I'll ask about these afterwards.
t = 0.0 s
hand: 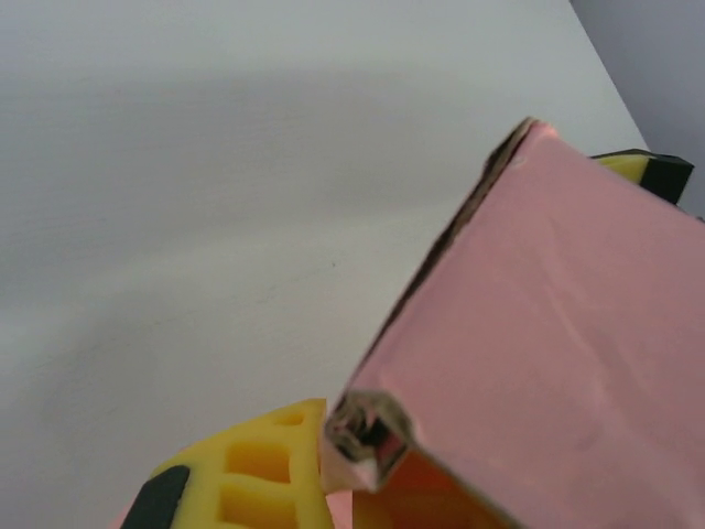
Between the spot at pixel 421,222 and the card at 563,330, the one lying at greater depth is the spot at pixel 421,222.
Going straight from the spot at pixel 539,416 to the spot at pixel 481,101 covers 15in.
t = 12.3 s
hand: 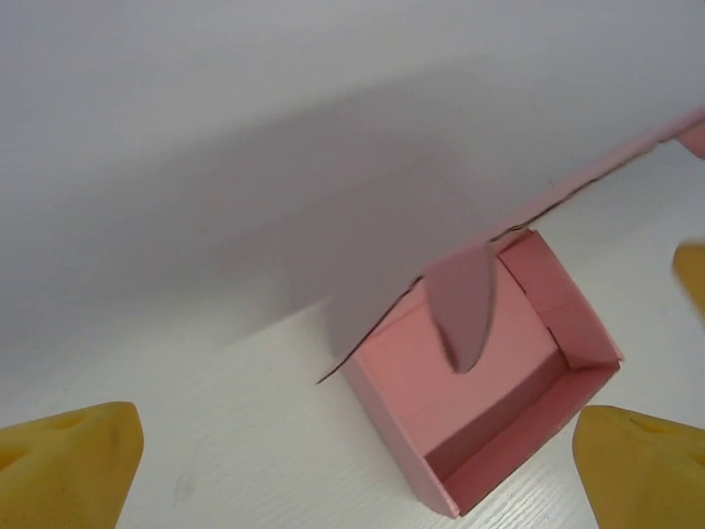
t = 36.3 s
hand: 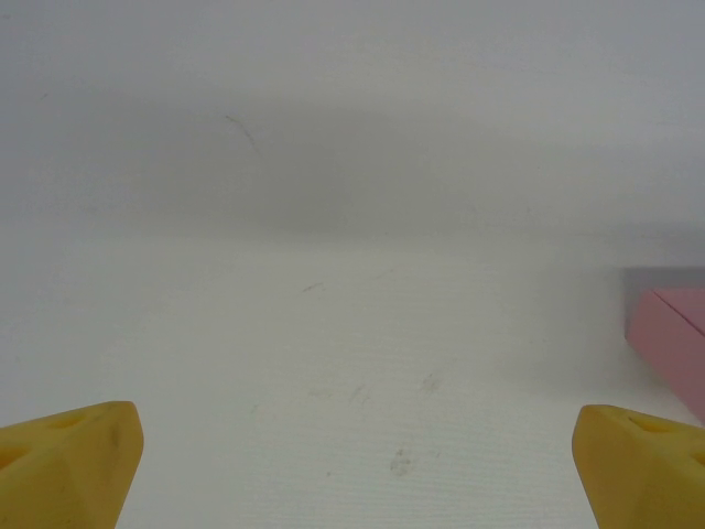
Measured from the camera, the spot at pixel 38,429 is 3in away.
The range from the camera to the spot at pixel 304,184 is 12in.
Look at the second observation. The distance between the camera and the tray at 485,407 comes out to 11in.
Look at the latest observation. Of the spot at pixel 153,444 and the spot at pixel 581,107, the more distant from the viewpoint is the spot at pixel 581,107.
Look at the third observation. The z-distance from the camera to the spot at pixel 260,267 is 12in.
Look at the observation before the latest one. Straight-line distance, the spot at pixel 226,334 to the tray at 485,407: 7in.
